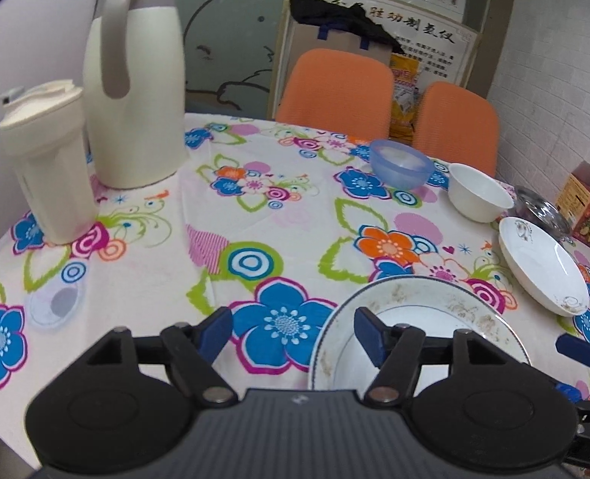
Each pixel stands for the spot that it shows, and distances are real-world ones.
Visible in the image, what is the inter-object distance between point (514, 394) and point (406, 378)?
0.032 metres

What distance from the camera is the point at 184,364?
0.237 feet

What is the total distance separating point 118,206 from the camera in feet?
0.865

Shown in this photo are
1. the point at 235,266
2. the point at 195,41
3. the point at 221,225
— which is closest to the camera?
the point at 235,266

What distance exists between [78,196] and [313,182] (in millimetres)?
270

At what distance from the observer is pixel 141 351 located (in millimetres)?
87

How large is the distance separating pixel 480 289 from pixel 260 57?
1.407m

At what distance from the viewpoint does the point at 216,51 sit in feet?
3.892

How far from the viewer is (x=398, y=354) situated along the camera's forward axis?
8.0 cm

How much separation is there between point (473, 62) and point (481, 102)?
46.2cm

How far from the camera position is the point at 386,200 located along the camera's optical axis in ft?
1.128

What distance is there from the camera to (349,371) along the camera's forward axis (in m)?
0.171

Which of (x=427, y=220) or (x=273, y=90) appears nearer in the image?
(x=427, y=220)

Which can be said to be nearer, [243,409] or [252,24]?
[243,409]

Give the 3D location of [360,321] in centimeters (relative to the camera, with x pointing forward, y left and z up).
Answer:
(13.0, -3.1, -3.9)

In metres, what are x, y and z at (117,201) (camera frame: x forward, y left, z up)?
(0.269, 0.198, 0.042)

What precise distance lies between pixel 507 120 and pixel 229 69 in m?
1.375

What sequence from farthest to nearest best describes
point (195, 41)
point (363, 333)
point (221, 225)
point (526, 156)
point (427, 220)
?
point (195, 41) → point (526, 156) → point (427, 220) → point (221, 225) → point (363, 333)

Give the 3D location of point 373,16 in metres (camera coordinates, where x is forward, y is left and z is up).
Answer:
(0.960, -0.349, 1.028)

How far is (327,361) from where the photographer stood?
0.501 ft

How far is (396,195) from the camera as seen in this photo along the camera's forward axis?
359 mm

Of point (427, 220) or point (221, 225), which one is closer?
point (221, 225)

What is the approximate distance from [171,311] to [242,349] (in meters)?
0.059
